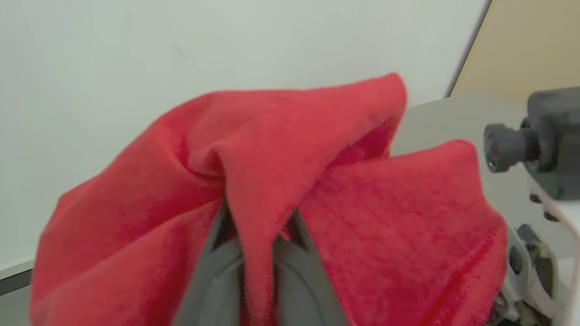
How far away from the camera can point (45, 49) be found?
52.7 centimetres

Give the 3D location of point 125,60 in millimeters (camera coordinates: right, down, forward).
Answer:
(-279, -174, 629)

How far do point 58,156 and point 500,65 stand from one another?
4.873 feet

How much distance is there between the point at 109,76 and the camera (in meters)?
0.62

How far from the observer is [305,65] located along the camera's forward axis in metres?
1.00

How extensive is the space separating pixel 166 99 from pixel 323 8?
45.8cm

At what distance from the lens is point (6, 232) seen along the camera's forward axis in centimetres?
60.3

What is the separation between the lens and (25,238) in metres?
0.63

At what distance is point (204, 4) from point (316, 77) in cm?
42.8

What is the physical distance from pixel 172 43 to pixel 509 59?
1252 mm

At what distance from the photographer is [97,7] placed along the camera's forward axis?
55.8 cm

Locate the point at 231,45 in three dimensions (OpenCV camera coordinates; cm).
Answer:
(-12.1, -24.0, 78.8)

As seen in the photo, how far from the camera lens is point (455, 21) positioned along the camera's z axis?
1530 mm

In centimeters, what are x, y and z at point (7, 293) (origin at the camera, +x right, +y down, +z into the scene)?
(-53.8, 25.2, 67.8)

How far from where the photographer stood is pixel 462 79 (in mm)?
1618

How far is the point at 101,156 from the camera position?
674 mm
